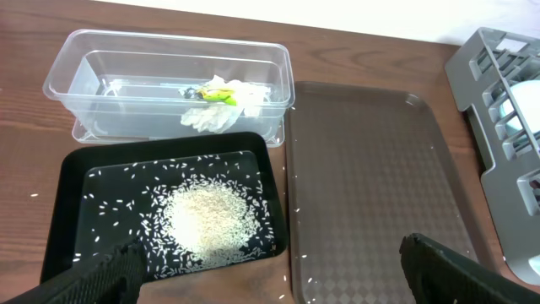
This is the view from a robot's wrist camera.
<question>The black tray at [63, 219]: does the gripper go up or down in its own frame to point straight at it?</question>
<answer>down</answer>
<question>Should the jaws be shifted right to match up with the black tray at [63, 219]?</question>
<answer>no</answer>
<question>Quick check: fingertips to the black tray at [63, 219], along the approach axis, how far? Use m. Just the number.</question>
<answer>0.190</answer>
